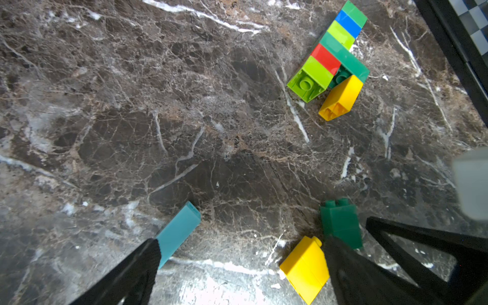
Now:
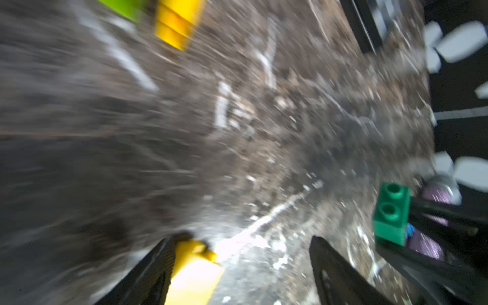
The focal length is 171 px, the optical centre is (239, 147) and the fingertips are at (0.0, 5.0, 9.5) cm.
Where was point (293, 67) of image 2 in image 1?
[412, 148]
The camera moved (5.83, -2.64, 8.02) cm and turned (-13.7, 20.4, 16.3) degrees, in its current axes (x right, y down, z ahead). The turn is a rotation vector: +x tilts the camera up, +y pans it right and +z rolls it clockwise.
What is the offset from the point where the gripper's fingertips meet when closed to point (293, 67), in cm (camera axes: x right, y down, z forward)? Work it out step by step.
In image 1: (412, 148)
Lens distortion: small
With the camera's turn undone = (412, 148) rotated by (13.7, -20.4, -16.3) degrees = (314, 78)
Parallax in x = 314 − 293 = 21 px
Pixels from centre = 314 − 239 = 75 px
Depth = (focal length × move right − pixels from centre × move ahead) / parallax = (171 × 5.83 − 75 × 8.02) / 21 = (996.93 − 601.5) / 21 = 395.43 / 21 = 18.8 cm
Right of the camera ≈ 5.9 cm
Down from the camera ≈ -8.3 cm
From the fingertips = (right, down, depth) − fingertips = (5.9, -8.3, 18.8) − (0.0, 5.0, 9.5) = (5.9, -13.3, 9.3) cm
Would the fingertips close on that exact spot? no
